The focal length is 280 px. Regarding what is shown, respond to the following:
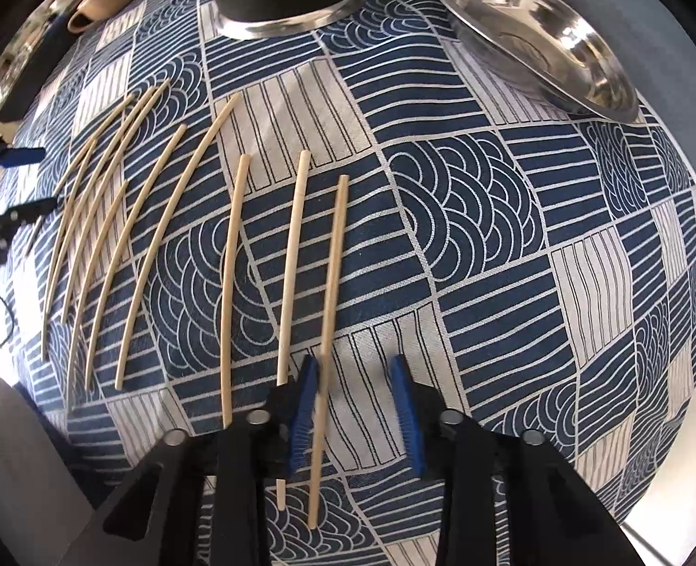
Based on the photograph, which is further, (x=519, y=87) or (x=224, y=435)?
(x=519, y=87)

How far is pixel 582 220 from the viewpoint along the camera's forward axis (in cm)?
12.3

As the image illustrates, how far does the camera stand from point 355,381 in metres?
0.12

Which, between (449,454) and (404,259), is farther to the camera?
(404,259)

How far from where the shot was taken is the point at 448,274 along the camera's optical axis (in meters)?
0.12

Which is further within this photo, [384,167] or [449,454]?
[384,167]

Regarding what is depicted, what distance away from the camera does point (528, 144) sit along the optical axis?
0.12 meters

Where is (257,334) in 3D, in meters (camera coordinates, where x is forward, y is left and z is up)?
(0.126, 0.042, -0.024)

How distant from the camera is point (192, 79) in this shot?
0.428 ft

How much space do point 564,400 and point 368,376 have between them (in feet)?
0.40

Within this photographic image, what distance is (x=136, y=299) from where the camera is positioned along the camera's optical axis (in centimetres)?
12.6

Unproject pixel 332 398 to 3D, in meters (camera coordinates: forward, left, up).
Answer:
(0.125, 0.007, -0.054)

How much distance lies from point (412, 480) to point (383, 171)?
15.9cm

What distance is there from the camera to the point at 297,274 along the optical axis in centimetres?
12.6

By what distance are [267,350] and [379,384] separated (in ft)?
0.18

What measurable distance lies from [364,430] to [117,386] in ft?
0.51

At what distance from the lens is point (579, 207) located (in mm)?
123

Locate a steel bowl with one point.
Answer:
(557,56)
